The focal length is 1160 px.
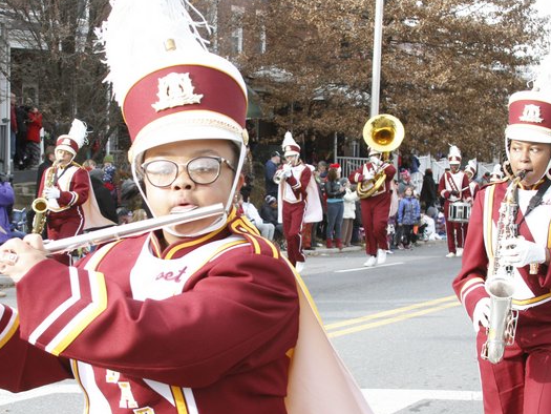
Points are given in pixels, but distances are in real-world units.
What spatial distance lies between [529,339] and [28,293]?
11.0 feet

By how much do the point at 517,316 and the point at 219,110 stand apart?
112 inches

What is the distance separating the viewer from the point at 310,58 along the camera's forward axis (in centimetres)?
3371

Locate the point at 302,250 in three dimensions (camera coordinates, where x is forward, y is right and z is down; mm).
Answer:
(21480, 504, 807)

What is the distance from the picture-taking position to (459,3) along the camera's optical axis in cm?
3267

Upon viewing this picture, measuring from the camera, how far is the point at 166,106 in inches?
116

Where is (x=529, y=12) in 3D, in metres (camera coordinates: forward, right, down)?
(34.20, 7.40, -5.68)

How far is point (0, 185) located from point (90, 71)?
27.5 ft

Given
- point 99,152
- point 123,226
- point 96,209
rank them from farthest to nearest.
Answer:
point 99,152
point 96,209
point 123,226

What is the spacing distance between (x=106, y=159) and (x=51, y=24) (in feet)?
9.43

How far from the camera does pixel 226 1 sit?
1180 inches

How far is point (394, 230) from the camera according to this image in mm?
26494

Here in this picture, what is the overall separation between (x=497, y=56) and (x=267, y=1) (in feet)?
22.5

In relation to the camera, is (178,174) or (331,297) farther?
(331,297)

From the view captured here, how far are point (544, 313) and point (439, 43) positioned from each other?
28907mm

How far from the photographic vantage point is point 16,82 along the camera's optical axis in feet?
81.6

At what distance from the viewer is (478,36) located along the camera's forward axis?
109ft

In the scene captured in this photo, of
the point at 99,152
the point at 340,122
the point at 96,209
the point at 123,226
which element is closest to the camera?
the point at 123,226

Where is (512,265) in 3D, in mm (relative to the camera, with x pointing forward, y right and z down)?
(5143, 1043, 257)

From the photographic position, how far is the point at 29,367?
3019mm

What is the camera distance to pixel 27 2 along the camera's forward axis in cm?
2328

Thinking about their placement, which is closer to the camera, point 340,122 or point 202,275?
point 202,275
